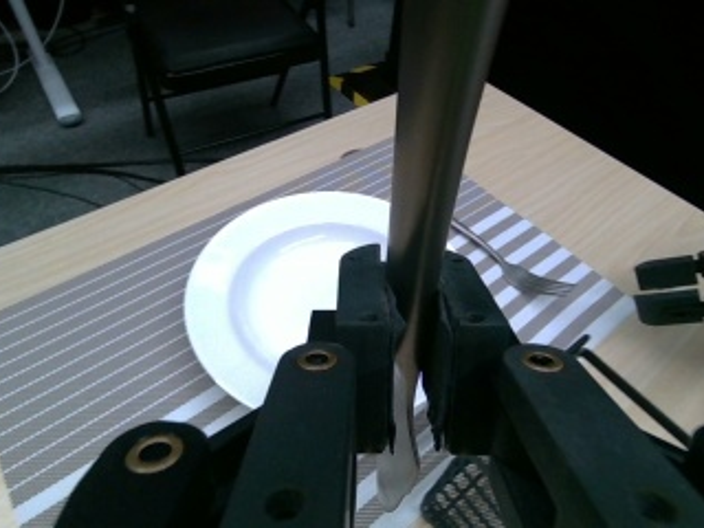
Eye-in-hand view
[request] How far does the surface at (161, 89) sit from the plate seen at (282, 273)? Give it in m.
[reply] approximately 0.878 m
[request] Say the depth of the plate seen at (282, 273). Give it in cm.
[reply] approximately 39.1 cm
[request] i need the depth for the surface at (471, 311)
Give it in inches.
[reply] approximately 3.2 in
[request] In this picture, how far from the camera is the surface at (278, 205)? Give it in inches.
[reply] approximately 16.0 in
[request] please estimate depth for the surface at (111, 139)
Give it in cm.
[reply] approximately 150.6 cm
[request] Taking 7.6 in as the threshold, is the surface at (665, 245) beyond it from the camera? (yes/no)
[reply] yes
